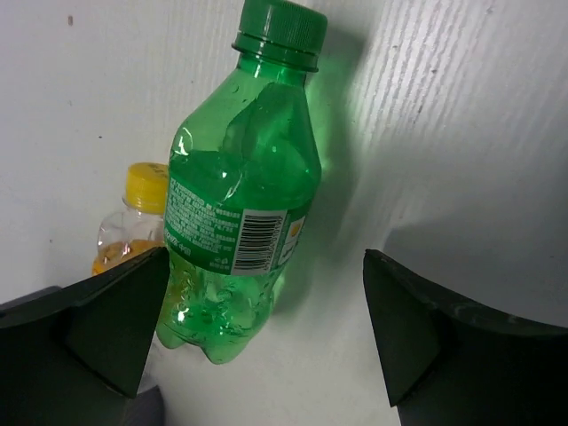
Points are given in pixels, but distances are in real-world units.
Prompt: How far does pixel (x=447, y=394) sit from pixel (x=144, y=280)? No need to be exact.
Response: 10 centimetres.

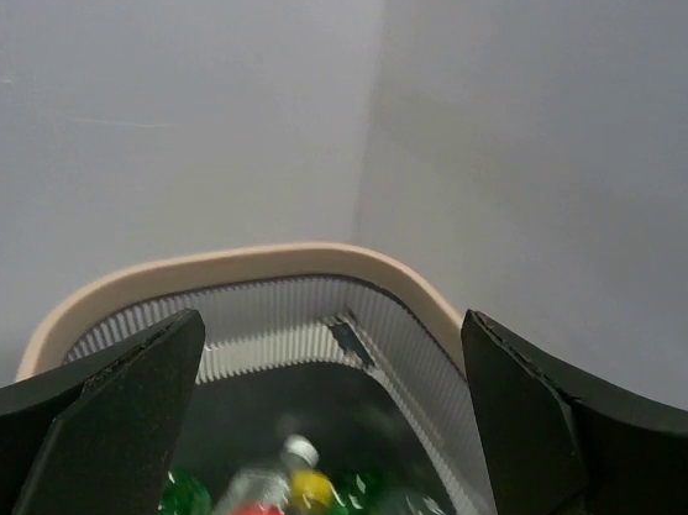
Prompt: How far does pixel (x=458, y=300) sit from pixel (x=306, y=343)? No need to be exact.
Response: 22 centimetres.

